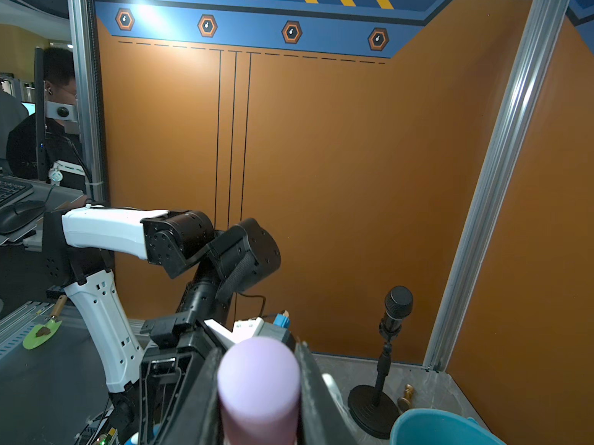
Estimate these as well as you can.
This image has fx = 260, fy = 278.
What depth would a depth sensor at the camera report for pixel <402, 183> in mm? Close to 709 millimeters.
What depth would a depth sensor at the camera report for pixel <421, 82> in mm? 645 millimeters from the camera.
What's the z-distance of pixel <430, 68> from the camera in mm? Somewhere near 639 millimeters.
